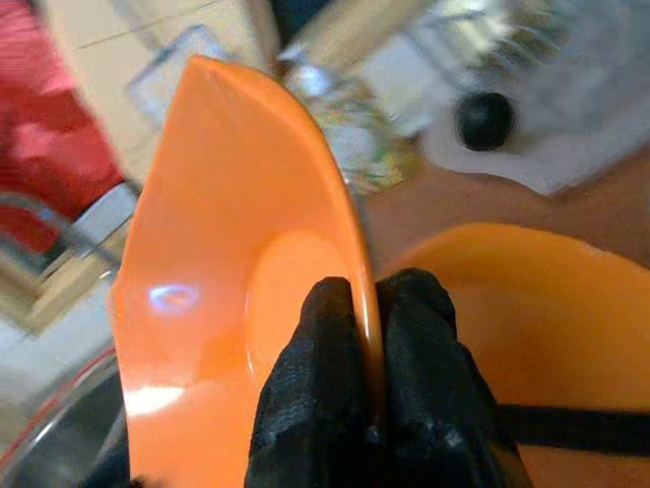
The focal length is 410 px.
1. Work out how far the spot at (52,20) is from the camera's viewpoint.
51.7 cm
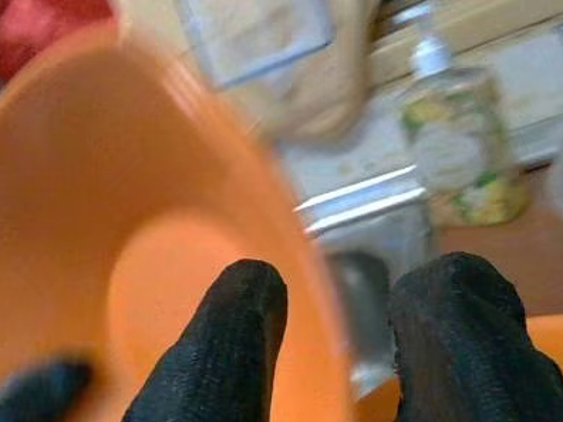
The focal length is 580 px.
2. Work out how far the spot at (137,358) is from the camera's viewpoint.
24.9 cm
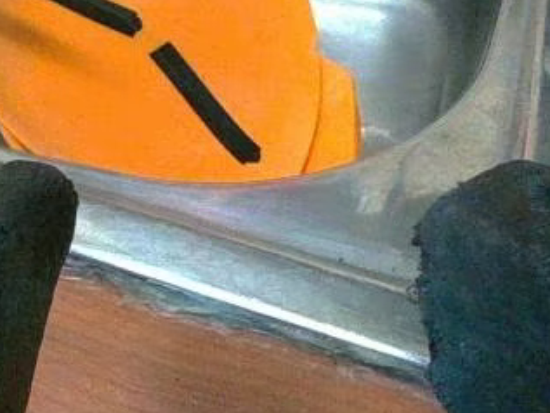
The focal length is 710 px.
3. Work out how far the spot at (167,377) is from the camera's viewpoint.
15.7 cm
